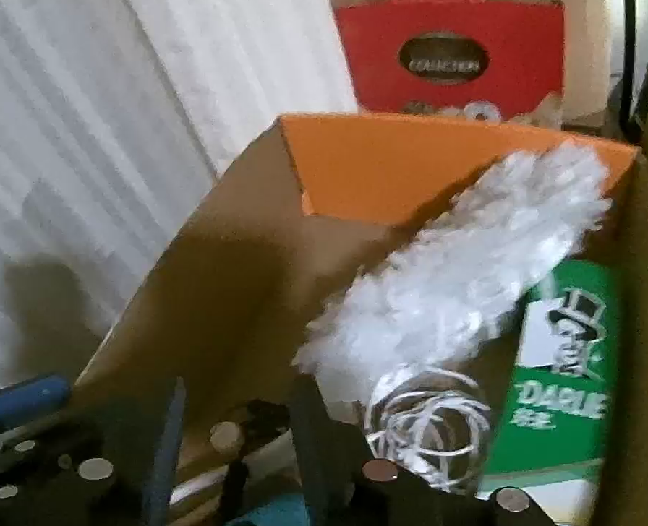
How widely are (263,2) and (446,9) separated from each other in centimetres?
24.5

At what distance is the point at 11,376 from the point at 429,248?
41.8 cm

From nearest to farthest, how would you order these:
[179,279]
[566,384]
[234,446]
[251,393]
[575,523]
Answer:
[575,523]
[566,384]
[234,446]
[179,279]
[251,393]

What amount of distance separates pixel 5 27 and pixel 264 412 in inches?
12.26

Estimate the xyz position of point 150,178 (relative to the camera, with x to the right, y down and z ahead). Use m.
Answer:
(-0.150, -0.075, 0.363)

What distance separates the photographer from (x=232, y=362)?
0.287 meters

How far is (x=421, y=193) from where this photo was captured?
0.293m

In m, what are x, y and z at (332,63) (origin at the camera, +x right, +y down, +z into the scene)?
(0.016, -0.216, 0.454)

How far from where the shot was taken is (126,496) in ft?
0.215

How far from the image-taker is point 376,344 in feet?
0.689

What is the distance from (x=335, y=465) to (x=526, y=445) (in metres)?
0.138

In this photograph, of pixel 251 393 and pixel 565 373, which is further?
pixel 251 393

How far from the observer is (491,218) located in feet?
0.654

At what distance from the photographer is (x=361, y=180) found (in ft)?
1.011

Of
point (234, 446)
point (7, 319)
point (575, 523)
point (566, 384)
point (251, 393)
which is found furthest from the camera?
point (7, 319)

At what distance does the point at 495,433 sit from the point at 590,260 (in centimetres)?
13.7

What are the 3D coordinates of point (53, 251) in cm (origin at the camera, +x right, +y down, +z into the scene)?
(-24.4, -1.1, 35.1)

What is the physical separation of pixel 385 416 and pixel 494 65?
468 millimetres

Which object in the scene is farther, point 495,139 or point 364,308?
point 495,139

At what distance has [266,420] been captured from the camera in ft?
0.768

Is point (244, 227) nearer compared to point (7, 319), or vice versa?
point (244, 227)

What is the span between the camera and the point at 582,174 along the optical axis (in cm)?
20.5

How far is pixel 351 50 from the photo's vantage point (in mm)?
546
